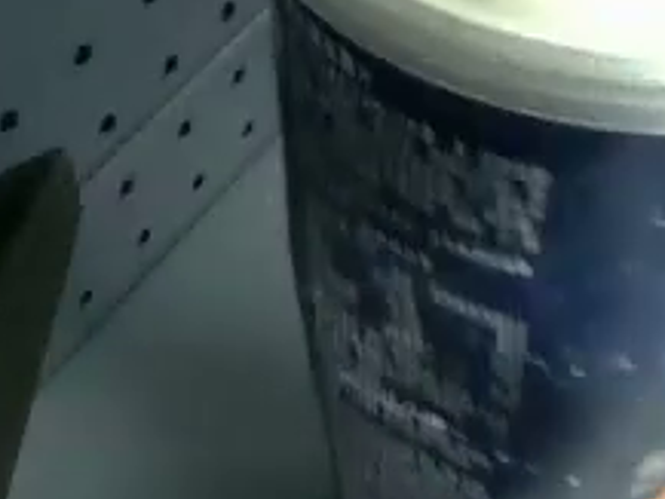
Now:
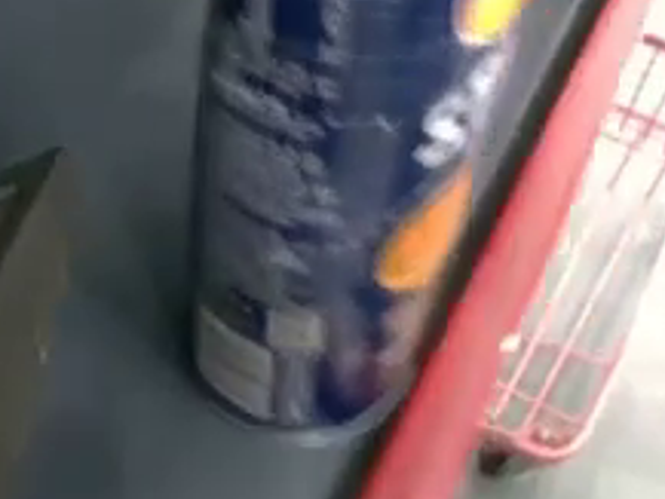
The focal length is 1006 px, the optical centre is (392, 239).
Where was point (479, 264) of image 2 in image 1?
out of view
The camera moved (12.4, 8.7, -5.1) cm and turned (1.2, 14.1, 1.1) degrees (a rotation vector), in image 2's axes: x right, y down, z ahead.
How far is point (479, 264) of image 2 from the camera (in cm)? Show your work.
In image 1: out of view, so can't triangulate
Depth by eye: about 32.8 cm
